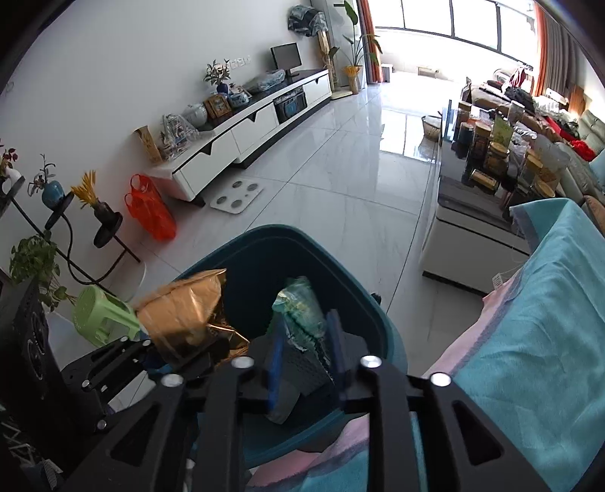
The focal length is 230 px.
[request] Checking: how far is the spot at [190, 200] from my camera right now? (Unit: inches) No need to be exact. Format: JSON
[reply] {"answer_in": 50}
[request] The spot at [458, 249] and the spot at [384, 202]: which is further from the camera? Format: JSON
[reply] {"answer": "spot at [384, 202]"}
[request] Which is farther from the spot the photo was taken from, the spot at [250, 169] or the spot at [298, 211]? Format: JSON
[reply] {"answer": "spot at [250, 169]"}
